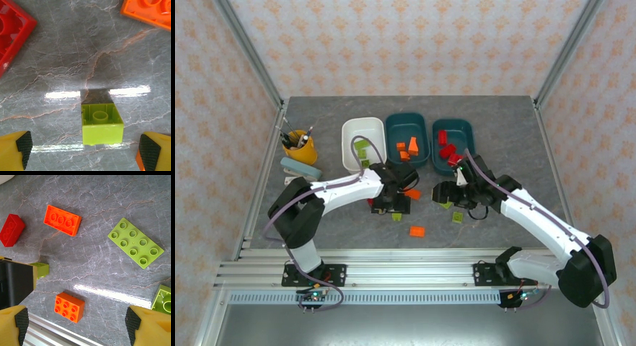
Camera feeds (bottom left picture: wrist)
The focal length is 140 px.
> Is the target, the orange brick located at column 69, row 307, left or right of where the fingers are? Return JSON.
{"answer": "left"}
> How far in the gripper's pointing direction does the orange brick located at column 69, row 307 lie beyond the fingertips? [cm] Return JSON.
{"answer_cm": 10}
